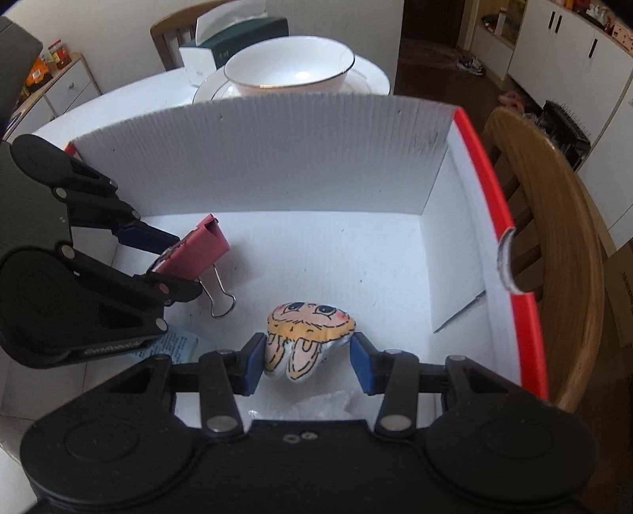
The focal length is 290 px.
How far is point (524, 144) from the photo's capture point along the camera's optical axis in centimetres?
27.5

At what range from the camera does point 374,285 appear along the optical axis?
20.6cm

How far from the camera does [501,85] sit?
5.357ft

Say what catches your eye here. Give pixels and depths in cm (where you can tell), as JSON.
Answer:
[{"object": "clear wrapper", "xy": [320, 403]}, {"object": "blue-printed packet", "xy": [173, 344], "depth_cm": 16.1}, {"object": "wooden chair", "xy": [554, 221], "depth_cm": 23.6}, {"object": "tissue box", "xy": [234, 35], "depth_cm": 28.9}, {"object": "pink binder clip", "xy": [194, 253], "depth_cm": 17.7}]

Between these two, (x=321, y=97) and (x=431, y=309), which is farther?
(x=431, y=309)

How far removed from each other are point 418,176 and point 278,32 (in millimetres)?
343

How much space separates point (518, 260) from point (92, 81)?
1527 millimetres

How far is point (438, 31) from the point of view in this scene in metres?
1.85

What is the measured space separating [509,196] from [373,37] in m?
0.94

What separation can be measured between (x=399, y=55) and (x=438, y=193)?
7.951ft

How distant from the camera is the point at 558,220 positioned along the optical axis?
22.9 centimetres

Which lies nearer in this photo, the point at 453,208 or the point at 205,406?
the point at 205,406

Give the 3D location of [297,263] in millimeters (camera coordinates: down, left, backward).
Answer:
(-5, 10, -217)

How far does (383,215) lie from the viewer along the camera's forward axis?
0.23 metres

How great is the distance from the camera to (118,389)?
0.209 feet

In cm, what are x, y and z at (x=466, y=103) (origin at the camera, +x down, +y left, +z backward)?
(-111.4, -104.1, -154.1)

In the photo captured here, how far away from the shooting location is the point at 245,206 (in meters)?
0.23

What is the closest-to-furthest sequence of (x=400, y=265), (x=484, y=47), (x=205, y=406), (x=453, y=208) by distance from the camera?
1. (x=205, y=406)
2. (x=453, y=208)
3. (x=400, y=265)
4. (x=484, y=47)
